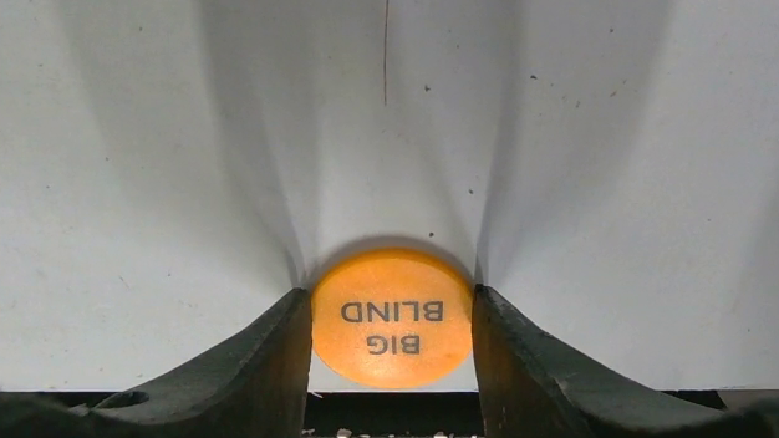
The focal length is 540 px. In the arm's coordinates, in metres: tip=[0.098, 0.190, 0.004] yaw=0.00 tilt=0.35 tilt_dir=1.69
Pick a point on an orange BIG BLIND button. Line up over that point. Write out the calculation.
Orange BIG BLIND button: at (391, 298)
Where the gripper would land: (392, 300)
Error right in the picture: about 0.001 m
Error up in the picture: about 0.005 m
Picture right, in the arm's axes = (cos(yaw), sin(yaw)) = (cos(0.00), sin(0.00)) = (1.000, 0.000)
Picture up, in the arm's axes = (-sin(yaw), cos(yaw)) = (0.000, 1.000)
Move = error right * picture right + error up * picture up = 0.001 * (1.000, 0.000) + 0.005 * (0.000, 1.000) = (0.001, 0.005) m
Target = tip + move = (0.098, 0.190) + (0.001, 0.005) = (0.099, 0.195) m
Distance to move = sqrt(0.001^2 + 0.005^2) = 0.005 m
Lined up to begin with (within 0.02 m)? 0.005 < 0.02, so yes
